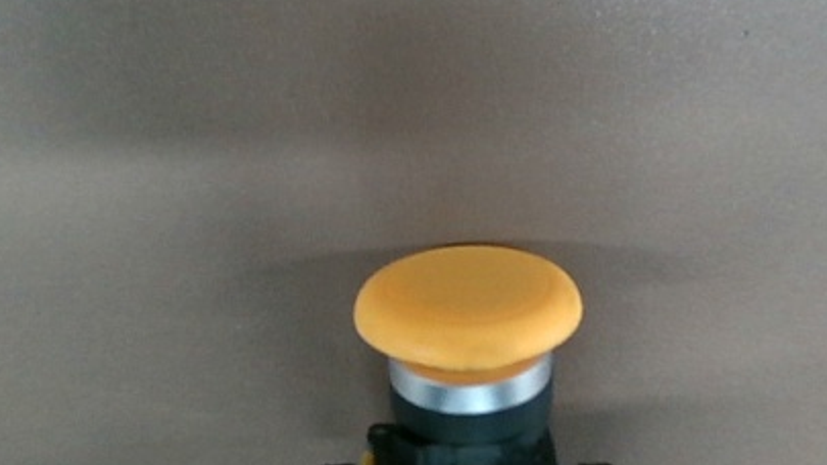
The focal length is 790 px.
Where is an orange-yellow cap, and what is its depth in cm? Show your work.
Location: (464, 315)
Edges: (354, 314), (580, 314)
Apparent span = 580 − 354 = 226 px
Real span ≈ 3.7 cm
Distance from the camera = focal length × real span / apparent span = 790 × 3.7 / 226 = 12.9 cm
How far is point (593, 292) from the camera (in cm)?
15.2
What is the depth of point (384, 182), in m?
0.14
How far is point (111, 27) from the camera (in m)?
0.13
